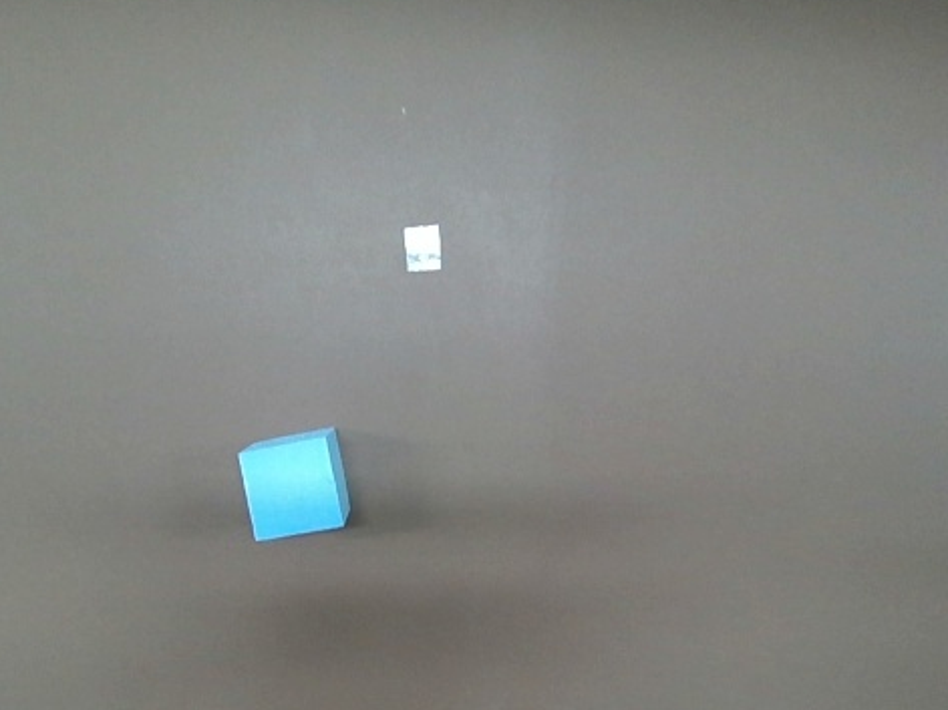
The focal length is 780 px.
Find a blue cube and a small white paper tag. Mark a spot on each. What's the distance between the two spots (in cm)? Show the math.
Blue cube: pixel (294, 485), depth ~ 52.6 cm
Small white paper tag: pixel (421, 248), depth ~ 54.3 cm
Offset in the image plane ~ 18.5 cm
Depth offset = 54.3 - 52.6 = 1.7 cm
Distance = sqrt(offset in the image plane**2 + depth offset**2) = sqrt(18.5**2 + 1.7**2) = 18.6 cm
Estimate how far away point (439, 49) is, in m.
0.519
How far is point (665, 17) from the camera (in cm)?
51.8
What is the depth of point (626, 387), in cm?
56.2
